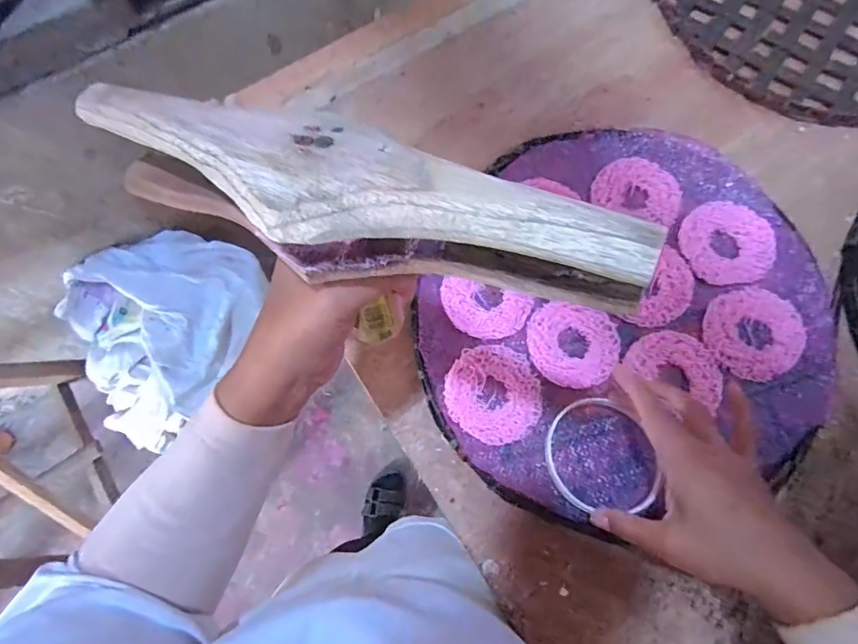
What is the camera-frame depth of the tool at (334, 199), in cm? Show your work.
Edge pixels: (74, 110), (641, 299)
Physical size across the view ≈ 25.5 cm
Size in pixels = √((641 − 74)² + (299 − 110)²) = 598 px
Focal length ≈ 490 px
Depth = focal length × physical size ÷ size in pixels = 490 × 25.5 ÷ 598 = 20.9 cm
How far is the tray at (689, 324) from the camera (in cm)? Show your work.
Edge pixels: (414, 329), (836, 329)
Physical size across the view ≈ 37.1 cm
Size in pixels = 836 − 414 = 422 px
Depth = focal length × physical size ÷ size in pixels = 490 × 37.1 ÷ 422 = 43.1 cm
